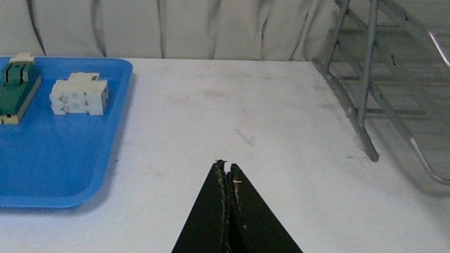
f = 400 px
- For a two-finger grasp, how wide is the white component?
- Approximately 80mm
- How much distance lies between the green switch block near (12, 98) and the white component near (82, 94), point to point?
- Approximately 104mm
